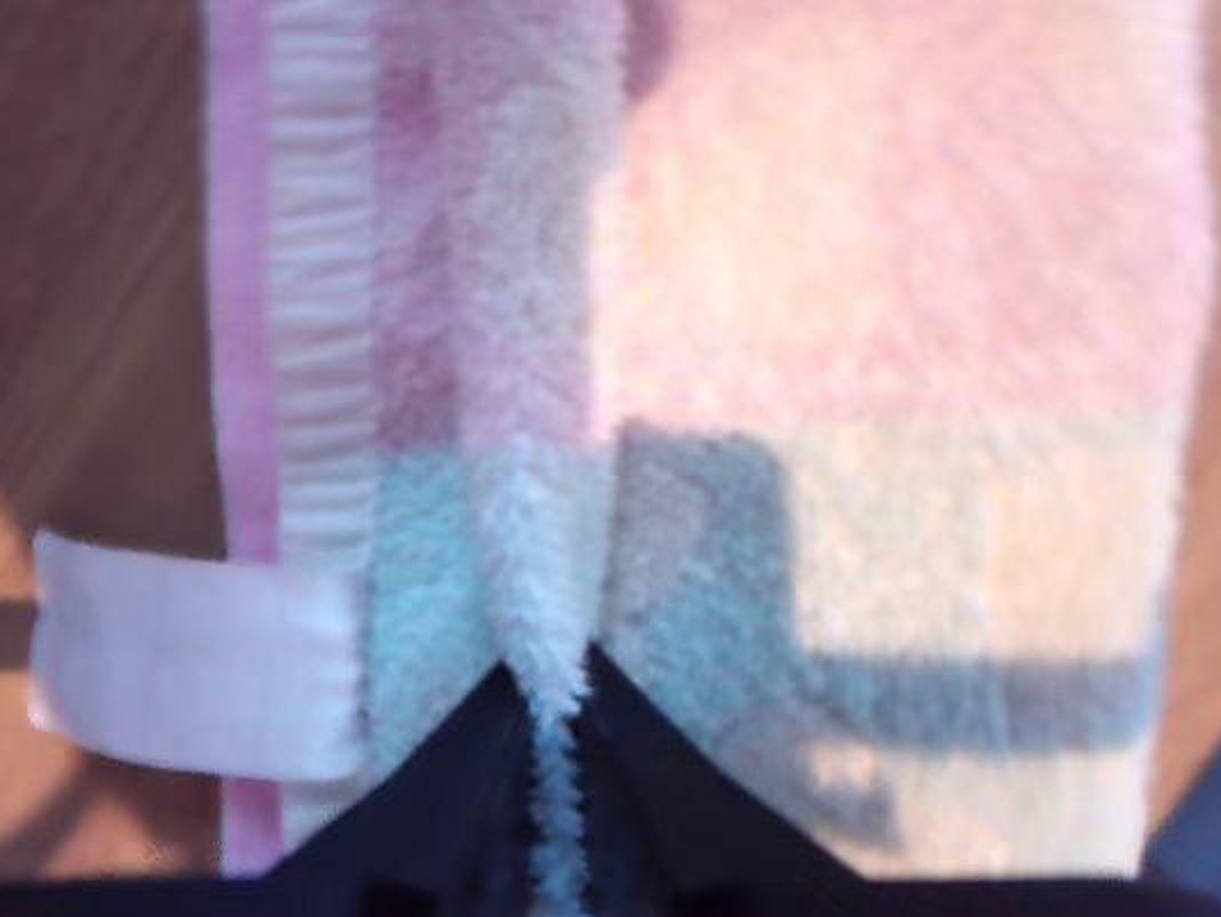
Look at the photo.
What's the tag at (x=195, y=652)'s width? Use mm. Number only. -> 31
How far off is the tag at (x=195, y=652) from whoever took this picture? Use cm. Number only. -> 14.9
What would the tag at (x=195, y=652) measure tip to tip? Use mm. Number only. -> 48
